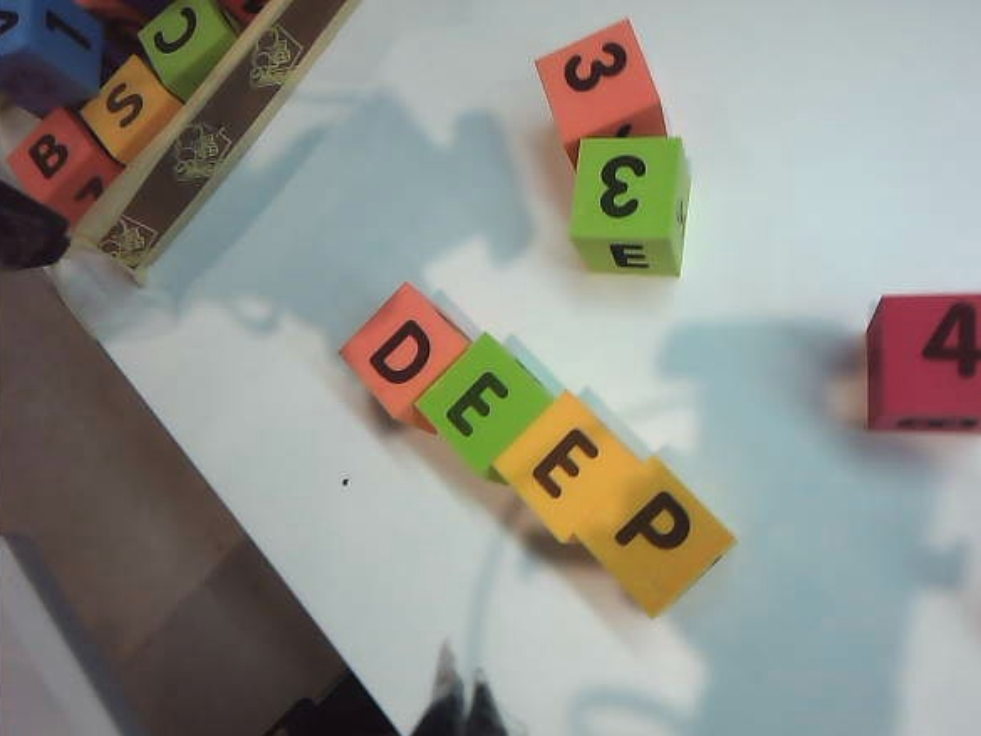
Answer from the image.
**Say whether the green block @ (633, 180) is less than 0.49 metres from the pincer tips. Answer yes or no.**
yes

